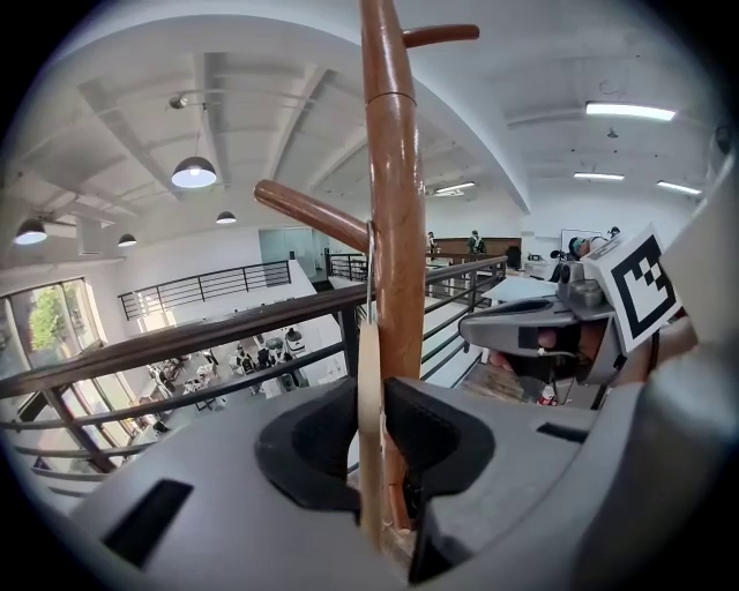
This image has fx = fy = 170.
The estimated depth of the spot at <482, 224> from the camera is 183.5 inches.
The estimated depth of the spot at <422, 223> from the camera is 3.7 inches.
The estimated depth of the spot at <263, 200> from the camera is 3.9 inches.
